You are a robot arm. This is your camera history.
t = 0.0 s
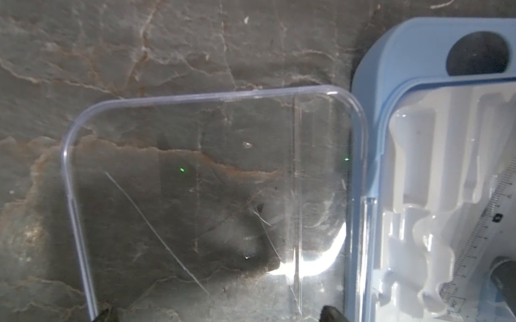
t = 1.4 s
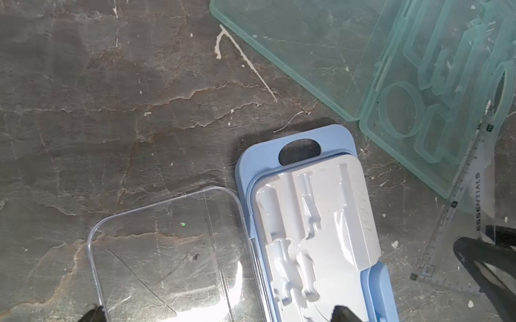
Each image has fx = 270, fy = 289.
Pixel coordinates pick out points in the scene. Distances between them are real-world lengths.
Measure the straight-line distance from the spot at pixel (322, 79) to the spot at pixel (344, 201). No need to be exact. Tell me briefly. Best guess: 10 centimetres.
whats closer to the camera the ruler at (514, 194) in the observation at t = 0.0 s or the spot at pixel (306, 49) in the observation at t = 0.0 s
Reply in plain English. The spot at pixel (306, 49) in the observation at t = 0.0 s, it seems.
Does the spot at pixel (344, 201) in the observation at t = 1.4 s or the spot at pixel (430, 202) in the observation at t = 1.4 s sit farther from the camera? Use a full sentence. That would be the spot at pixel (430, 202) in the observation at t = 1.4 s.
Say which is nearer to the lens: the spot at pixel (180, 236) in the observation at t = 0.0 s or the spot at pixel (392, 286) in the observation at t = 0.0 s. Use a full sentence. The closer one is the spot at pixel (180, 236) in the observation at t = 0.0 s.
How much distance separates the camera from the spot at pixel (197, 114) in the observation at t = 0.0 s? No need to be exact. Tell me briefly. Looks like 9 centimetres.
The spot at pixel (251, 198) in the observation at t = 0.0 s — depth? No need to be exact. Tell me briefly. Looks like 11 centimetres.
